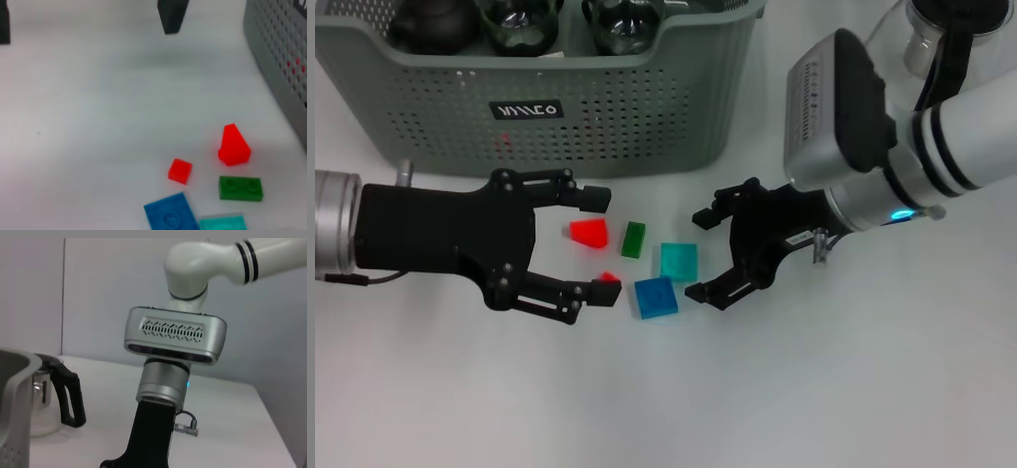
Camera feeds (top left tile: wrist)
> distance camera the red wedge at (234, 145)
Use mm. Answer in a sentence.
Looking through the camera, the red wedge at (234, 145) is about 240mm away.
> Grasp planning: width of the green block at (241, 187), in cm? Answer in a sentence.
A gripper closing on the green block at (241, 187) needs an opening of about 1.8cm.
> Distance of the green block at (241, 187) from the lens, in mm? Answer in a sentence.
The range from the camera to the green block at (241, 187) is 222mm.
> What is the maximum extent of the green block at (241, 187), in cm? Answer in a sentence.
End to end, the green block at (241, 187) spans about 3.2cm.
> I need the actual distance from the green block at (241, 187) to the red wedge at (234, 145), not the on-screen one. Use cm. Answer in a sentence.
Going straight from the green block at (241, 187) to the red wedge at (234, 145) covers 3.5cm.
